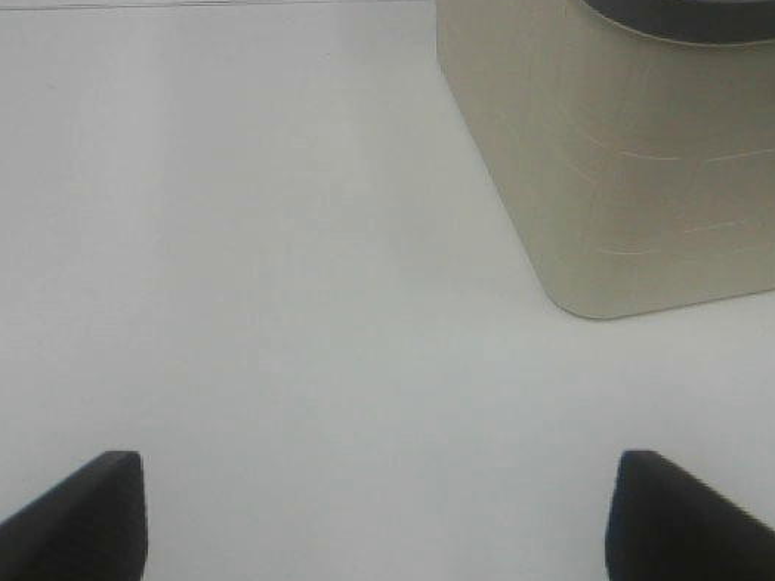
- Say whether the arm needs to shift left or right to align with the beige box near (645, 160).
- Right.
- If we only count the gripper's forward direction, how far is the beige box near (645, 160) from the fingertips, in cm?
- ~23.8 cm.
